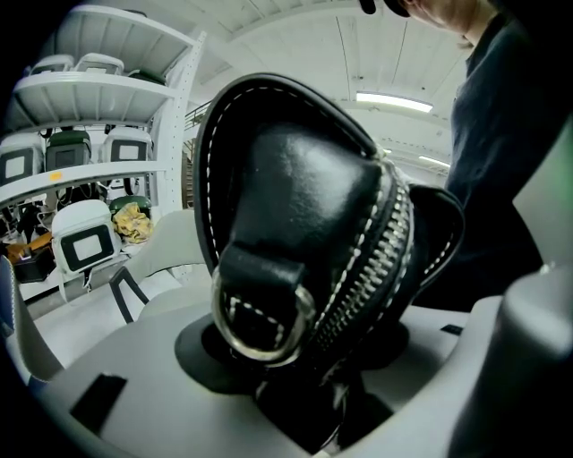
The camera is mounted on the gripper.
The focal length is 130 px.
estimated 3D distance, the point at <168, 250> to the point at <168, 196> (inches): 12.2
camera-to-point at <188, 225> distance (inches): 22.9
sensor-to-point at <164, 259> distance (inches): 20.3
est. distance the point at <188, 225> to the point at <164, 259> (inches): 8.4
